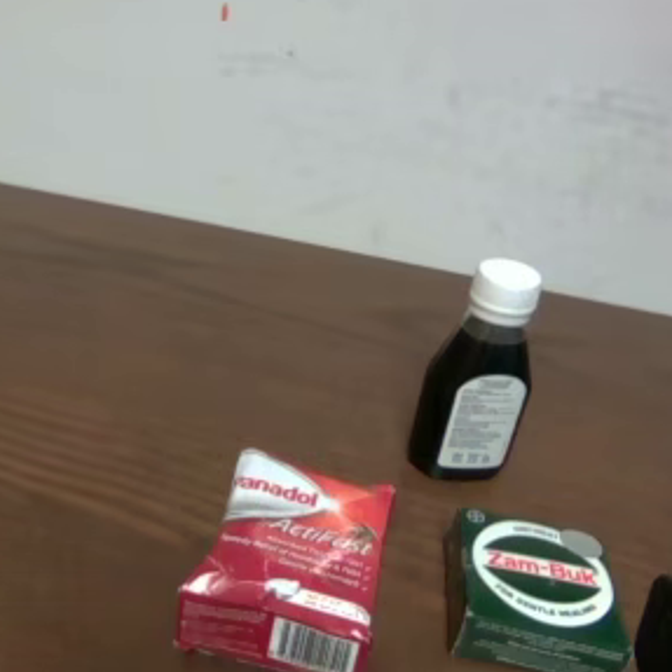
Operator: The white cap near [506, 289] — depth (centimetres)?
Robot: approx. 33 centimetres
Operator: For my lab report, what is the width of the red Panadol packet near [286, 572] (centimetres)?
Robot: approx. 6 centimetres
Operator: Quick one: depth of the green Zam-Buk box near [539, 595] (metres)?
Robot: approx. 0.29 metres
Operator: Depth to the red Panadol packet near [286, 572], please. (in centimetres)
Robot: approx. 27 centimetres
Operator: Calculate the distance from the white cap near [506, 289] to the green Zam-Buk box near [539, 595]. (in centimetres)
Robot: approx. 13 centimetres
